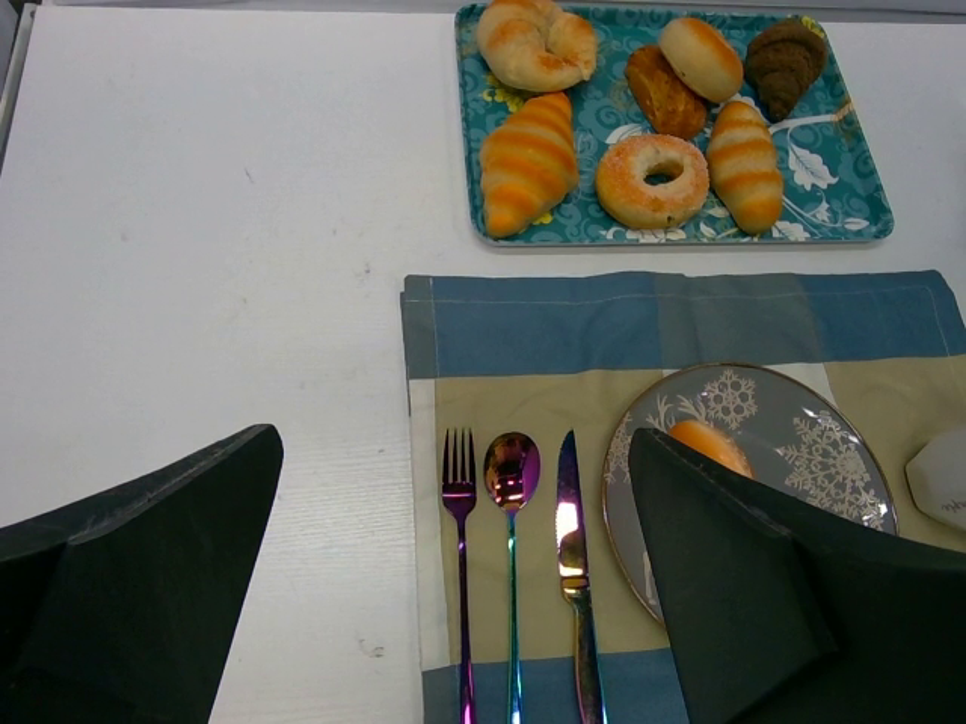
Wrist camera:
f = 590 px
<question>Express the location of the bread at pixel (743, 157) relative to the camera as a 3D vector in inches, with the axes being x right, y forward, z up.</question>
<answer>(8.8, 19.3, 7.1)</answer>
